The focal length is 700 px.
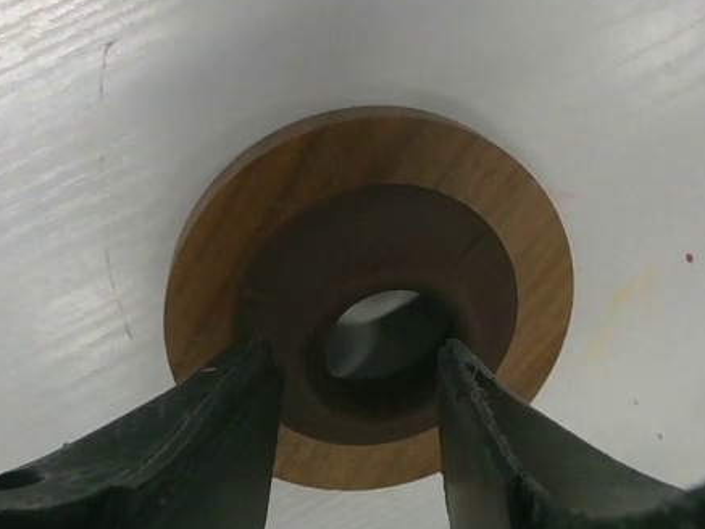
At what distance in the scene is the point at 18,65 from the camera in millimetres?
144

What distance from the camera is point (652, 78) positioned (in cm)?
16.8

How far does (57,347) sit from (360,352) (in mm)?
73

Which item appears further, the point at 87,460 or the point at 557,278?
the point at 557,278

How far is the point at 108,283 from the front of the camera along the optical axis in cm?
16.5

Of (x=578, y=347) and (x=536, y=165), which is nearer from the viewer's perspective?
(x=536, y=165)

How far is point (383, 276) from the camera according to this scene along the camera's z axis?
15.7 centimetres

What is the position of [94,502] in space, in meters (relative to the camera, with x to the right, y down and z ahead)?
(-0.023, 0.021, 0.063)

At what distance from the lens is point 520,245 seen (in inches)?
6.53

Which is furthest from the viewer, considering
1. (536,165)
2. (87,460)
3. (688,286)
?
(688,286)

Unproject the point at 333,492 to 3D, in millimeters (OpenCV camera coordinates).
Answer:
(-5, 66, 201)

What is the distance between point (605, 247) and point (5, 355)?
15.3 centimetres

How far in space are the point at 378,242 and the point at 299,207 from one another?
19 mm

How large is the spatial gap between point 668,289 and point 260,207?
0.389 feet

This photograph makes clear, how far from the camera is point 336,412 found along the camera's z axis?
0.561 feet

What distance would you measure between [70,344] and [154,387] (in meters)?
0.023

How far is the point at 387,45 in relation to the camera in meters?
0.155

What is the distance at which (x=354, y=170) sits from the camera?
5.94 inches

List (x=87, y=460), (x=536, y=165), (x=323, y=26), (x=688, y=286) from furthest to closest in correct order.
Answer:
(x=688, y=286) → (x=536, y=165) → (x=323, y=26) → (x=87, y=460)

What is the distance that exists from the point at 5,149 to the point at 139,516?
110 millimetres

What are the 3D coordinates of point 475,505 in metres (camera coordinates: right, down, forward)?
(0.015, 0.029, 0.082)

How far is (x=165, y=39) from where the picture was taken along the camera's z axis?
5.77 inches

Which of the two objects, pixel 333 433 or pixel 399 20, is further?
pixel 333 433
